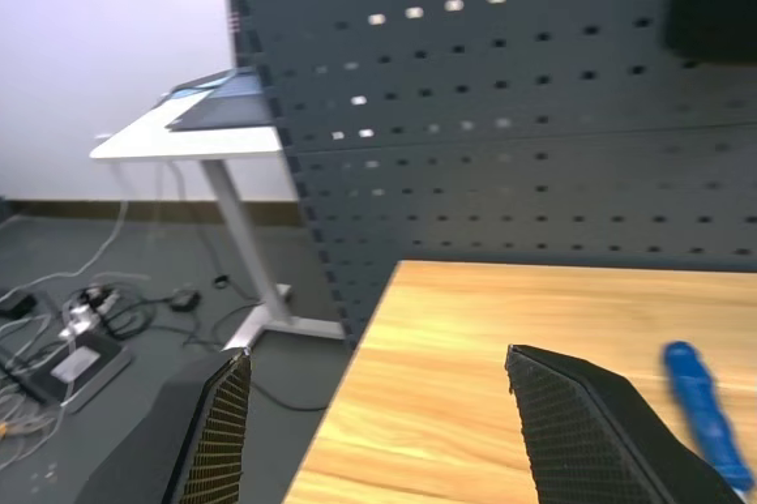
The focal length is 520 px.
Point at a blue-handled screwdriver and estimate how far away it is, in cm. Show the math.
Pixel: (708, 413)
Edges: (669, 342), (747, 497)
Apparent size = sqrt((747 - 669)^2 + (497 - 342)^2) = 174 px
Real size: about 10.2 cm
Depth = focal length * real size / apparent size = 520 * 10.2 / 174 = 30.5 cm
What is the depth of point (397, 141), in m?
0.435
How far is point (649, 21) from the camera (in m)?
0.305
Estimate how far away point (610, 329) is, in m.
0.364
